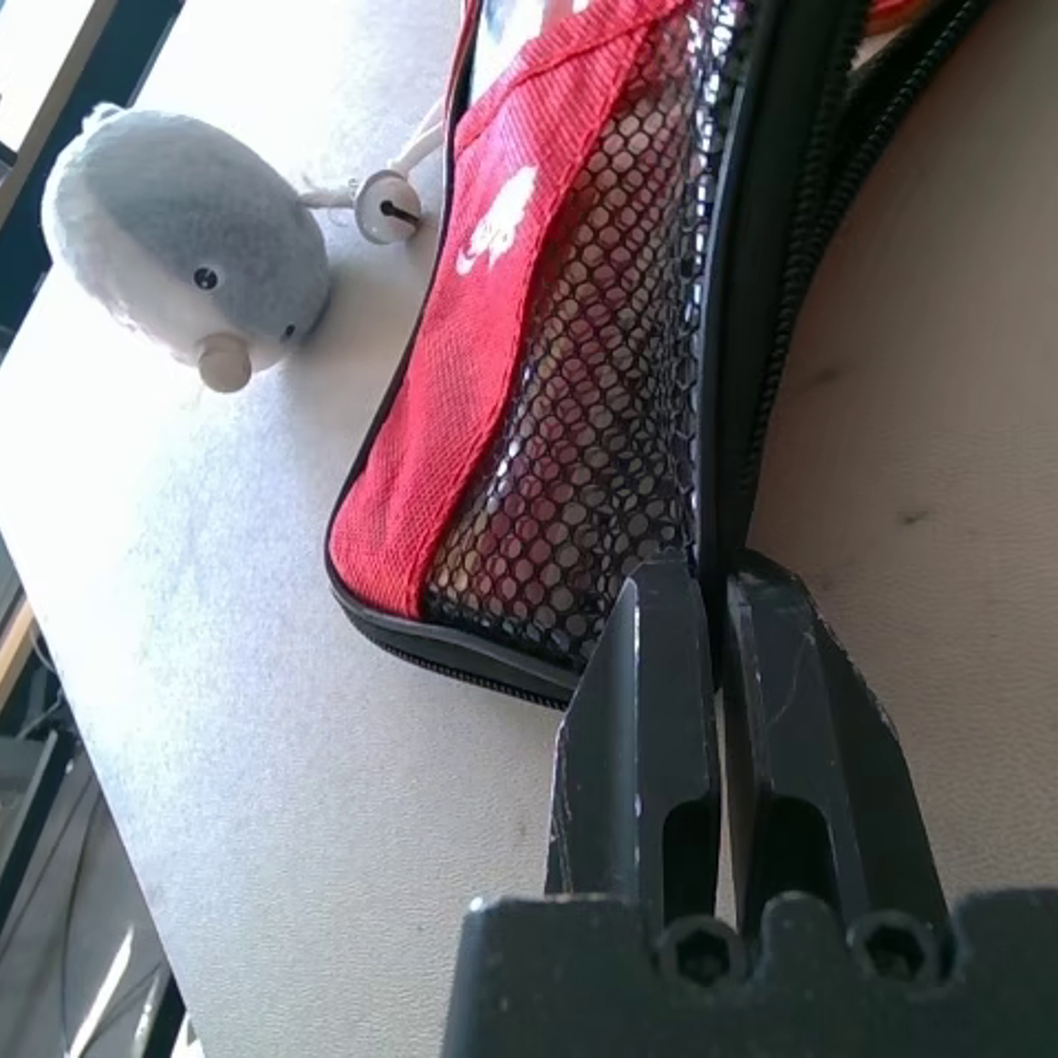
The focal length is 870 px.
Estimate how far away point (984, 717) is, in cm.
10.6
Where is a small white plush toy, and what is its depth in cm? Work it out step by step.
Pixel: (181, 236)
Edge pixels: (125, 321), (254, 153)
Apparent span = sqrt((254 - 125)^2 + (321 - 153)^2) = 212 px
True span: about 6.3 cm
Distance from the camera = focal length * true span / apparent span = 870 * 6.3 / 212 = 25.9 cm
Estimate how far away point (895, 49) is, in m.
0.148
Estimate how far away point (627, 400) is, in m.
0.135
